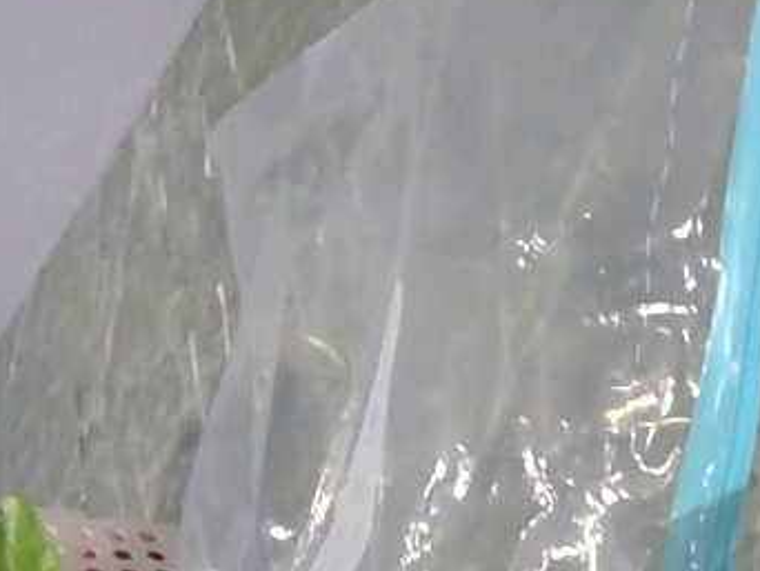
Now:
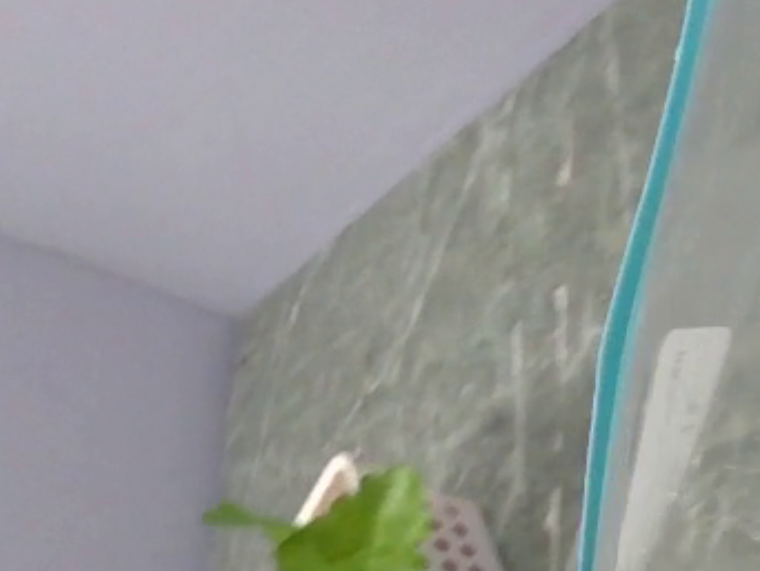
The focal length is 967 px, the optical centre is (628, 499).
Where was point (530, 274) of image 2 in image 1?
[193, 276]
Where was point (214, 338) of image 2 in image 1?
out of view
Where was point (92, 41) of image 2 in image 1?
out of view
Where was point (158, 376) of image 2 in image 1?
out of view
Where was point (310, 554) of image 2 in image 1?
out of view
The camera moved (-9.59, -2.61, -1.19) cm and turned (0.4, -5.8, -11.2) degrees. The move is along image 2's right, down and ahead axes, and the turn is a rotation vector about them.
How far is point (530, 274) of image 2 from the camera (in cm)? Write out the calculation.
In image 1: (193, 276)
Lens distortion: small
With the camera's turn undone = (193, 276) rotated by (-0.4, 5.8, 11.2) degrees = (354, 223)
Disparity in x = 354 - 530 = -176 px
Pixels from centre = 354 - 628 = -274 px
Depth = (focal length * move right - pixels from centre * move ahead) / disparity = (967 * (-9.59) - (-274) * (-1.19)) / (-176) = (-9273.53 - 326.06) / (-176) = -9599.59 / (-176) = 54.5 cm
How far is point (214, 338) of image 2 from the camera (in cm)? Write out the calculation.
In image 1: out of view, so can't triangulate
Depth: about 92.7 cm
